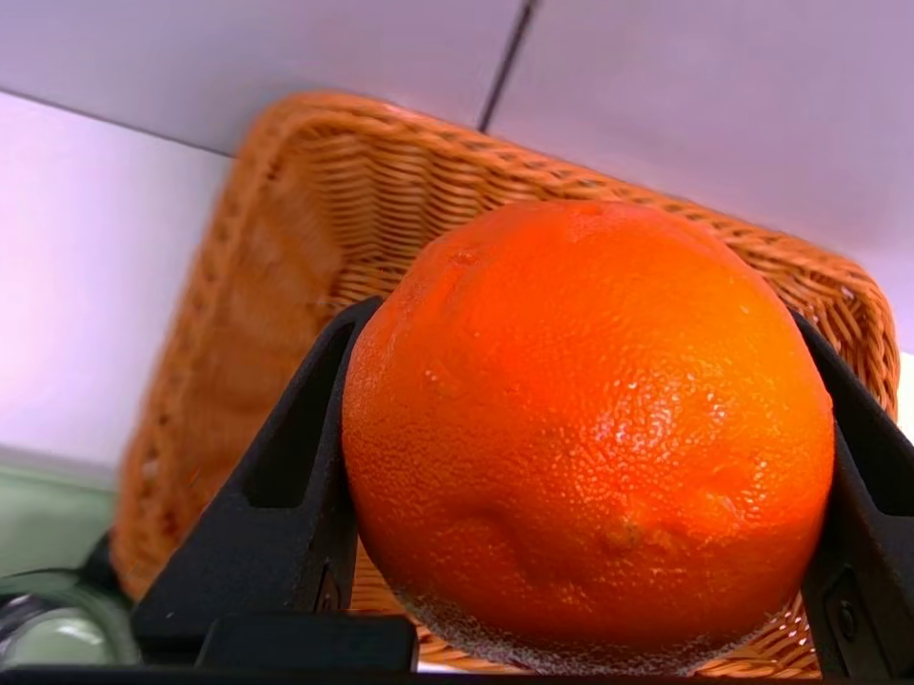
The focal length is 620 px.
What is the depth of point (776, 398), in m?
0.07
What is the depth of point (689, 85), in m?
0.21
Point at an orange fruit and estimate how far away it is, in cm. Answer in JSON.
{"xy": [591, 424], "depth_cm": 6.8}
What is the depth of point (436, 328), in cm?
7.6
